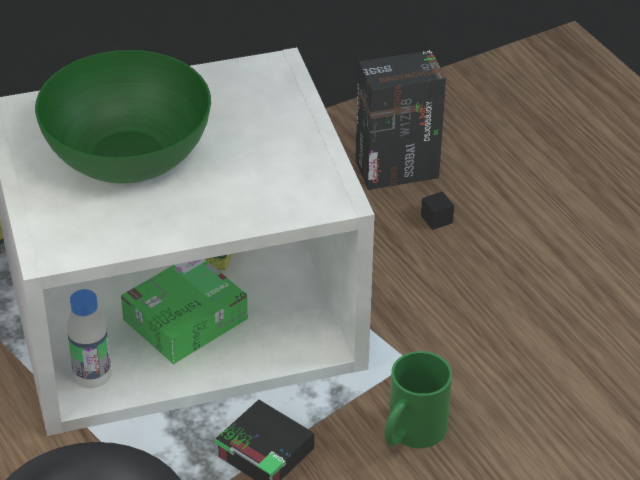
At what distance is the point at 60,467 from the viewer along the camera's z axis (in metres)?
1.92

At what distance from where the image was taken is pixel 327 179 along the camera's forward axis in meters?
1.93

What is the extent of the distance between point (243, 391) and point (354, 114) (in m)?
0.54

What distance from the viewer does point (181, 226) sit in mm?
1870

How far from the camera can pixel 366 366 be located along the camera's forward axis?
204.8 centimetres

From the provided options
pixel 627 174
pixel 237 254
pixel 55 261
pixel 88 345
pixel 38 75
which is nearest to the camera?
pixel 55 261

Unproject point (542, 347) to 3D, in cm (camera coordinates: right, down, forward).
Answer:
(26.7, 12.9, 208.3)

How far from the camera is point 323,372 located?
2.03m

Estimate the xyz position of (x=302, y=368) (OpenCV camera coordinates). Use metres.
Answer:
(-0.020, 0.150, 2.029)

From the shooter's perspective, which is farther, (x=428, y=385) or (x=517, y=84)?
(x=517, y=84)

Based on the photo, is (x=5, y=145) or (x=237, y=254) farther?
(x=237, y=254)

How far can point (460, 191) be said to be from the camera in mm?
2291

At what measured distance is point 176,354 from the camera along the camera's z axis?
2024 mm

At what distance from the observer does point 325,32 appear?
3.94 metres

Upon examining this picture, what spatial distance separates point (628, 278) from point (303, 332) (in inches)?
16.62

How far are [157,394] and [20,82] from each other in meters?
1.93

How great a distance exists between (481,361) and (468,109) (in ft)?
1.58

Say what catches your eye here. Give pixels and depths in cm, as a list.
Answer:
- bottle (88, 340): 195.0 cm
- box (264, 443): 193.1 cm
